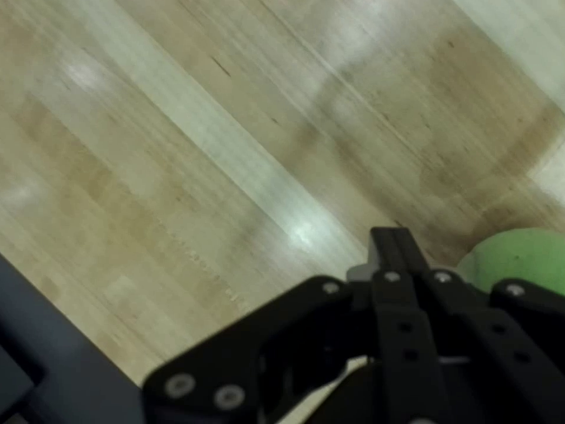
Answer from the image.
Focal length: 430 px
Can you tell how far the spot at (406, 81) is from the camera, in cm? 19 cm
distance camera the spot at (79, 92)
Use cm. 25 cm
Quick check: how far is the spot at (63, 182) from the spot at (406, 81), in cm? 21 cm
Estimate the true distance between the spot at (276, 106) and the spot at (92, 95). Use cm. 11 cm
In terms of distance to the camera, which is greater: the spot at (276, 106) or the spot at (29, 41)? the spot at (29, 41)
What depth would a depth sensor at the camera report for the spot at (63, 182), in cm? 28 cm
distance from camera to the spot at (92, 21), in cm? 24 cm
